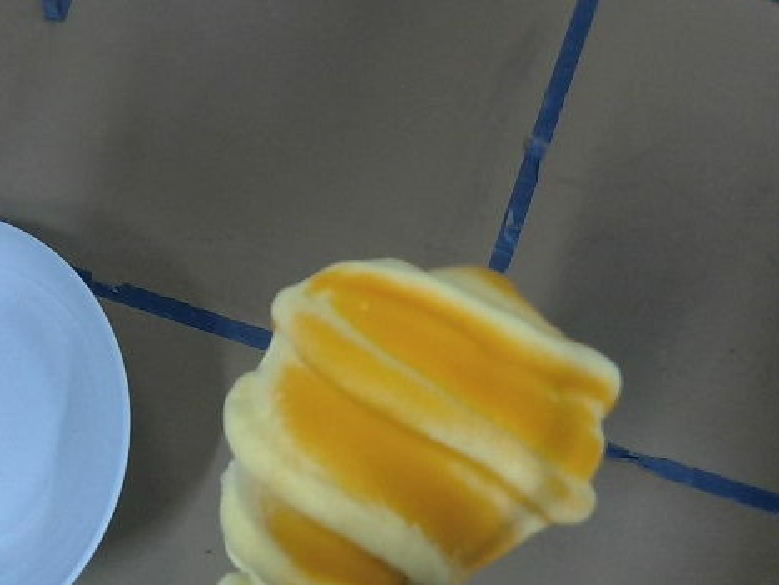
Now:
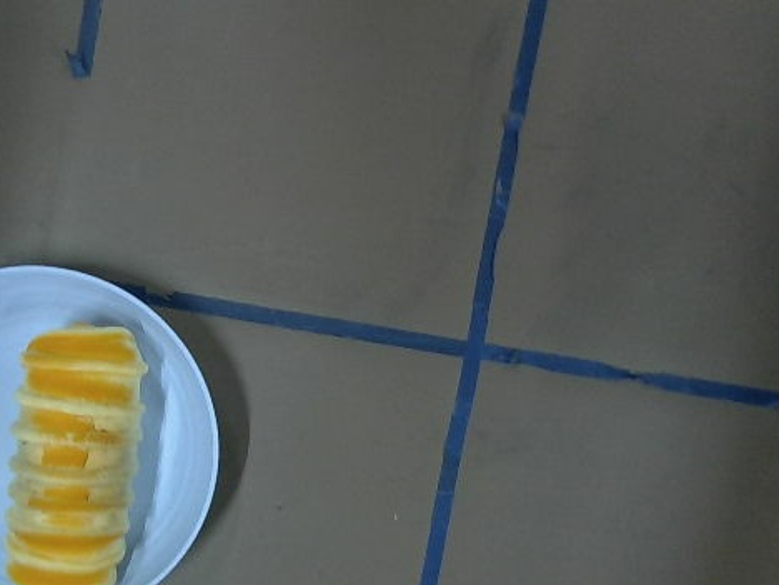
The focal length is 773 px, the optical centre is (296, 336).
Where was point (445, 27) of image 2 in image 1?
[475, 30]
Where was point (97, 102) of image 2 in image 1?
[67, 53]
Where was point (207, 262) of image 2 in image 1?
[166, 254]
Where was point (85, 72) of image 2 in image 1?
[59, 15]
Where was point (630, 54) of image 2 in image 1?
[676, 92]
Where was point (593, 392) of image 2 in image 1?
hidden
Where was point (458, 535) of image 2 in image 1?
out of view
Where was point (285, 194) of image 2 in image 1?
[267, 190]
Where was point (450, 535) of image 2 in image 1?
out of view
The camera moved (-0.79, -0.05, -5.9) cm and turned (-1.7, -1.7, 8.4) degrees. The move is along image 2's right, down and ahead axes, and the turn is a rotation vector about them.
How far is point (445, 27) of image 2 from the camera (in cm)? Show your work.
Match in image 1: (475, 30)
Lens distortion: small
With the camera's turn undone = (475, 30) rotated by (1.7, 1.7, -8.4) degrees = (452, -24)
Shift in y = -24 - 27 = -51 px
Pixels from centre = -24 - 336 = -360 px
Depth = (focal length · move down - pixels from centre · move ahead) / shift = (773 · (-0.05) - (-360) · (-5.9)) / (-51) = (-38.65 - 2124) / (-51) = -2162.65 / (-51) = 42.4 cm
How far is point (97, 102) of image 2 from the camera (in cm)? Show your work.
Match in image 1: (67, 53)
Lens distortion: small
With the camera's turn undone = (67, 53) rotated by (1.7, 1.7, -8.4) degrees = (49, 65)
Shift in x = 49 - 97 = -48 px
Pixels from centre = 49 - 296 = -247 px
Depth = (focal length · move right - pixels from centre · move ahead) / shift = (773 · (-0.79) - (-247) · (-5.9)) / (-48) = (-610.67 - 1457.3) / (-48) = -2067.97 / (-48) = 43.1 cm
